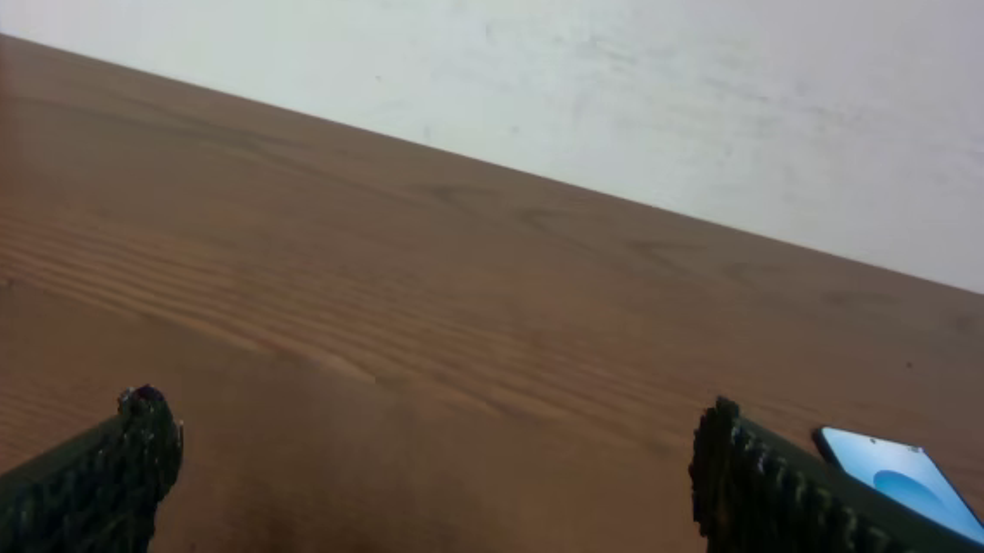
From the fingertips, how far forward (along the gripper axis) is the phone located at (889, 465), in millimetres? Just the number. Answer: 180
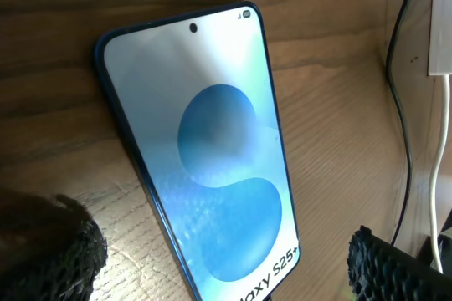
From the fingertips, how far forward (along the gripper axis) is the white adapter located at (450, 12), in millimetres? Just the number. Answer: 255
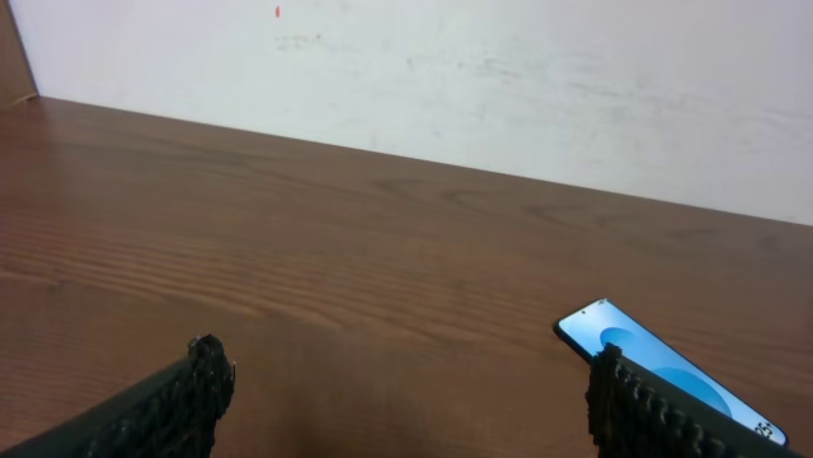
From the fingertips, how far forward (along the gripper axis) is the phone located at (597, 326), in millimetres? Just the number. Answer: 213
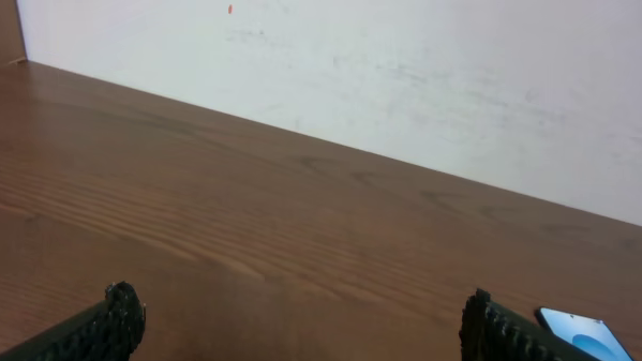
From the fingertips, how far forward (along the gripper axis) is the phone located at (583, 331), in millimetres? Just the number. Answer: 181
